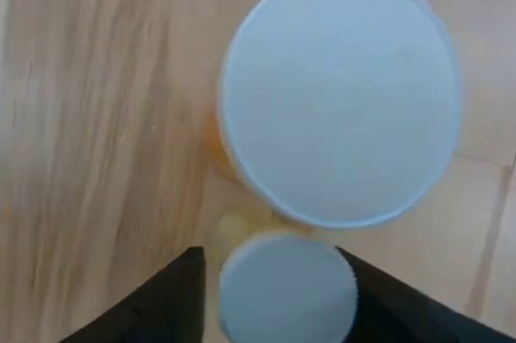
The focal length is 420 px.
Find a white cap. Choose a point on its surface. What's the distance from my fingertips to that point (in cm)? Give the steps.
Where the fingertips would meet: pixel (263, 265), depth ≈ 11.0 cm
White cap: pixel (340, 91), depth ≈ 6.8 cm
Ahead = object depth − fingertip depth = 6.8 − 11.0 = -4.2 cm
Right of the fingertips ≈ 0.9 cm
Down from the fingertips ≈ -3.5 cm
Distance = √(ahead² + right² + down²) = √((-4.2)² + 0.9² + (-3.5)²) = 5.5 cm
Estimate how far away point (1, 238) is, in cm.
12.5
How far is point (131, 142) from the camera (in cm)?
12.9
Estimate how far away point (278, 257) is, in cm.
7.6
